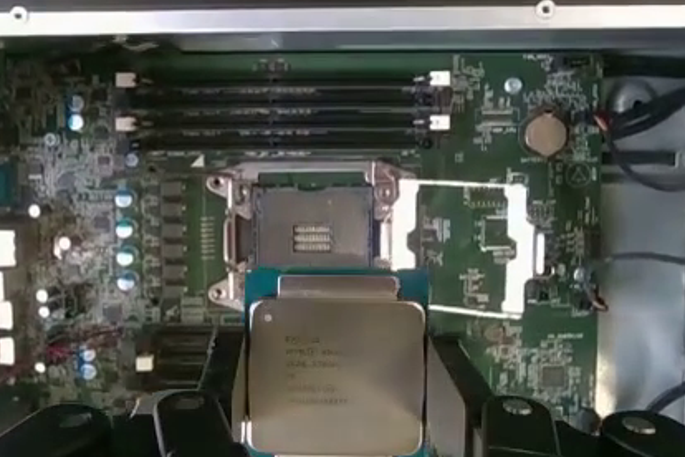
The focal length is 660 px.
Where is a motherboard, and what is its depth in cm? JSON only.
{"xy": [154, 174], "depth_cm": 32.5}
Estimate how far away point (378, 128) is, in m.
0.320
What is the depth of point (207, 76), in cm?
32.1
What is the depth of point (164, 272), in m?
0.321
